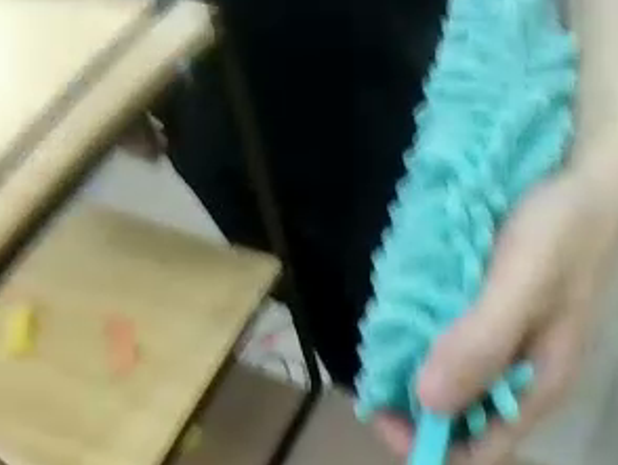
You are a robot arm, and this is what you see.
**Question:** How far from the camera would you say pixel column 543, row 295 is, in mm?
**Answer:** about 241 millimeters

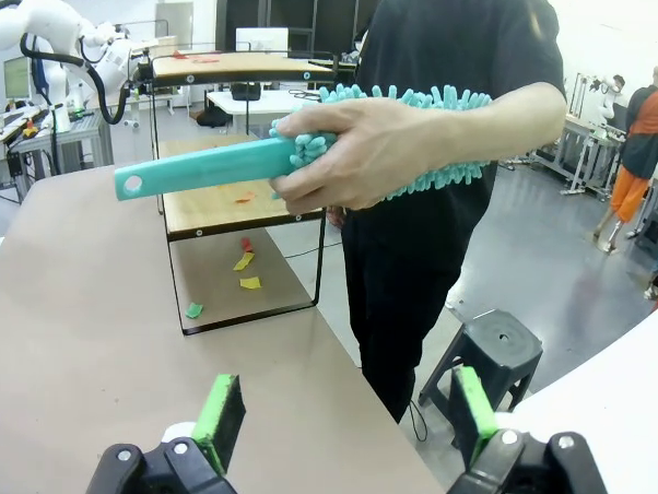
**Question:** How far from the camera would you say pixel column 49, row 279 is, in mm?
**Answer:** about 586 millimeters

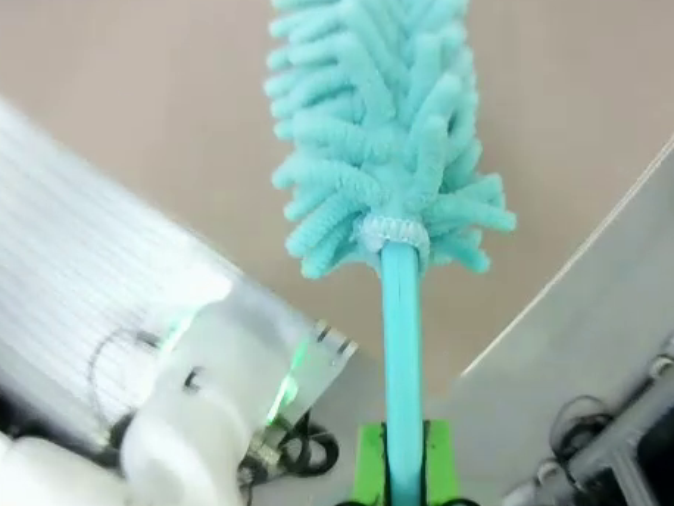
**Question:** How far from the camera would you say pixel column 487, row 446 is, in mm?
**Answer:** about 1537 millimeters

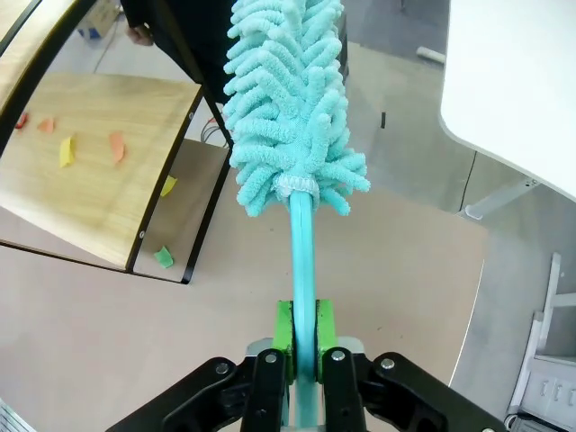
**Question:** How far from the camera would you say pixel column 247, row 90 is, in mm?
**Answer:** about 137 millimeters

